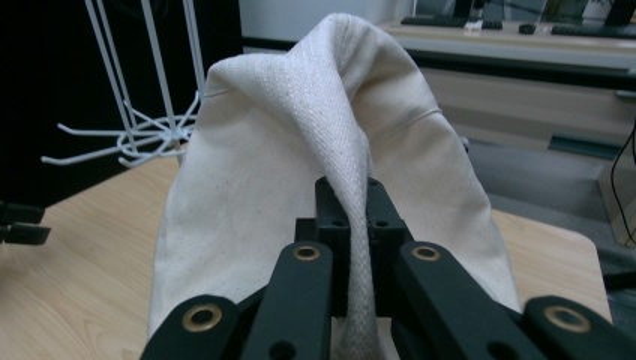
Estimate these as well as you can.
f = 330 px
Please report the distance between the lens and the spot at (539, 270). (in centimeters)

About 43.8 cm.

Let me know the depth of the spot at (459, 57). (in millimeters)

About 1130 mm.

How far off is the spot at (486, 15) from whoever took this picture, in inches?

About 67.7 in.

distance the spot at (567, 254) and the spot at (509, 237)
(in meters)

About 0.076 m.

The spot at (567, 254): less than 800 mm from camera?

Yep.

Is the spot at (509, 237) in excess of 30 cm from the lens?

Yep.

